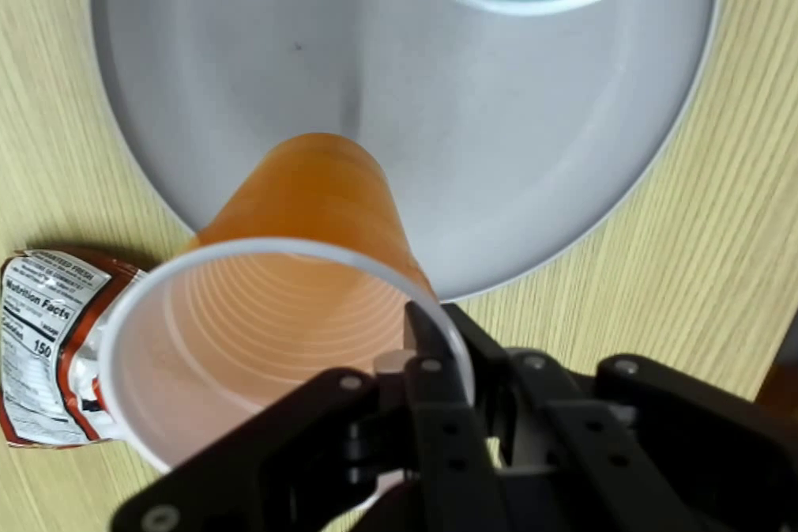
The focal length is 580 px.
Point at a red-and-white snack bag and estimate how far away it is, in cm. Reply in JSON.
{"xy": [64, 283], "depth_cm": 29.0}
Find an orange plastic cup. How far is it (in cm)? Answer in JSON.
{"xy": [271, 307], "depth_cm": 20.4}
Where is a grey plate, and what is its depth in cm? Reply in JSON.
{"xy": [510, 111], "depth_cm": 27.2}
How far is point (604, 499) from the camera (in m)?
0.081
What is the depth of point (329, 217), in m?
0.134
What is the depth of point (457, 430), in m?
0.099
